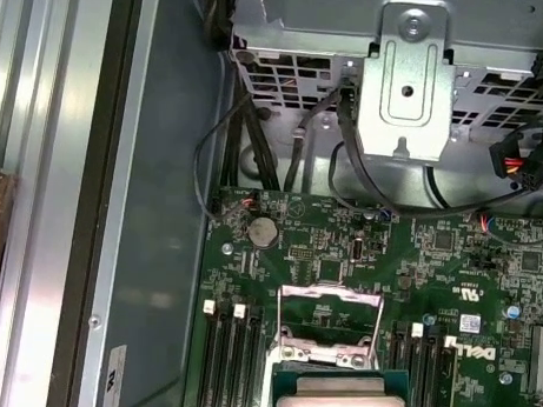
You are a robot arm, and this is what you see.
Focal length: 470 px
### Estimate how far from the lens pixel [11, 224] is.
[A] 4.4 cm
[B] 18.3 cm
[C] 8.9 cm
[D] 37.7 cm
[D] 37.7 cm

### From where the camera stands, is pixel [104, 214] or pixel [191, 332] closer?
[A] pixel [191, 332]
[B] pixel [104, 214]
[B] pixel [104, 214]

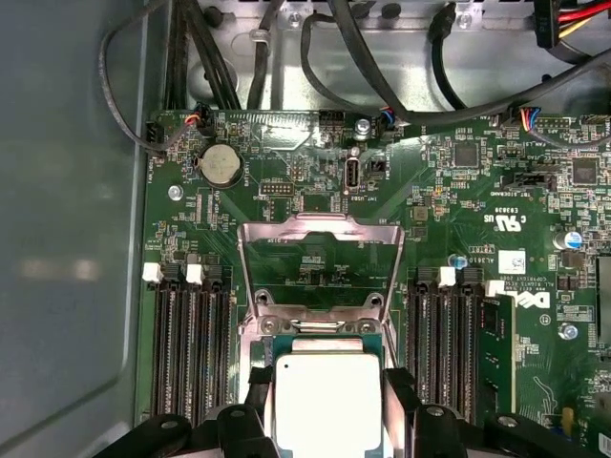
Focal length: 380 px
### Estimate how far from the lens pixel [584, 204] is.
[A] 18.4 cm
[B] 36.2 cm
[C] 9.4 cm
[A] 18.4 cm

